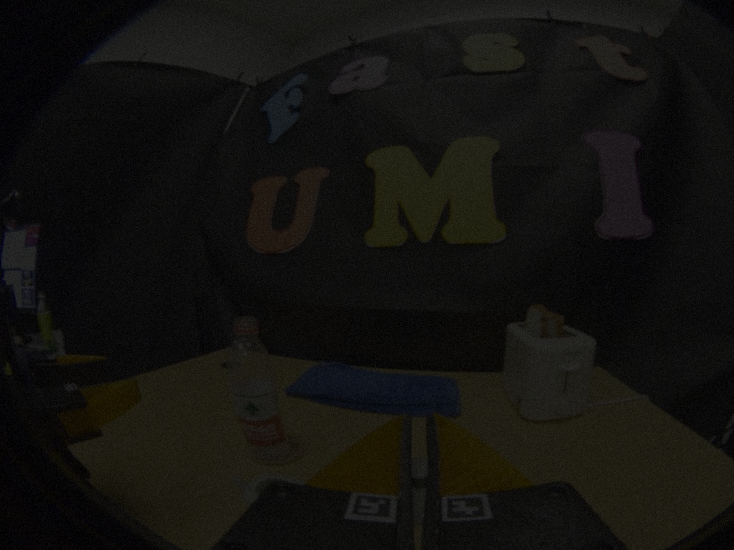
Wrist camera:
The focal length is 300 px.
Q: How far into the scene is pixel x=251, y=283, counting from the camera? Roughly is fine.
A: 35 inches.
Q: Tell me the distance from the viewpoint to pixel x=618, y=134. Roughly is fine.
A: 17 inches.
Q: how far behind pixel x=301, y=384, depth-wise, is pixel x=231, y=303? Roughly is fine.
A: 14 inches.
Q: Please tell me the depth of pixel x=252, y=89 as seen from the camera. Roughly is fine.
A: 46 inches.
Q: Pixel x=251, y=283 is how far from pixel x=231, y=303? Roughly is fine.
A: 6 inches.
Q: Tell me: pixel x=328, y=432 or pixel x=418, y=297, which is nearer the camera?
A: Pixel x=328, y=432.
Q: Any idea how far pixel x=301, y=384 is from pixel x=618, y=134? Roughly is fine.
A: 38 inches.
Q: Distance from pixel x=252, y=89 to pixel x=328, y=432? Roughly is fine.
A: 65 inches.
